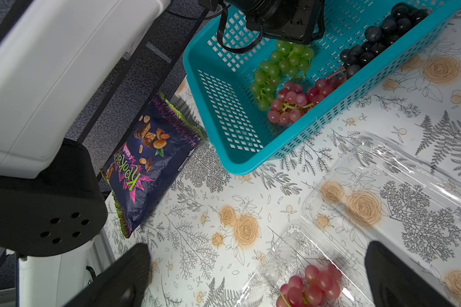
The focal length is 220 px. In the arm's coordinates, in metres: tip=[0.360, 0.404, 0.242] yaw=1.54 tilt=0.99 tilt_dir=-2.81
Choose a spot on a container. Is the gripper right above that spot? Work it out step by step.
Container: at (452, 231)
Going straight down, the gripper lands at: (342, 244)
Gap right in the image ≈ 0.113 m
Gap up in the image ≈ 0.013 m
Image right, in the arm's axes = (cos(yaw), sin(yaw)) = (cos(1.54), sin(1.54)) = (0.031, 1.000)
Image up, in the arm's axes = (-sin(yaw), cos(yaw)) = (-1.000, 0.031)
Move = gap right · image right + gap up · image up = 0.113 · (0.031, 1.000) + 0.013 · (-1.000, 0.031) = (-0.009, 0.113) m
Goal = tip + move = (0.360, 0.404) + (-0.009, 0.113) = (0.351, 0.517) m
Distance to move = √((-0.009)² + 0.113²) = 0.113 m
Lined up (within 0.02 m)? 0.113 ≥ 0.02, so no
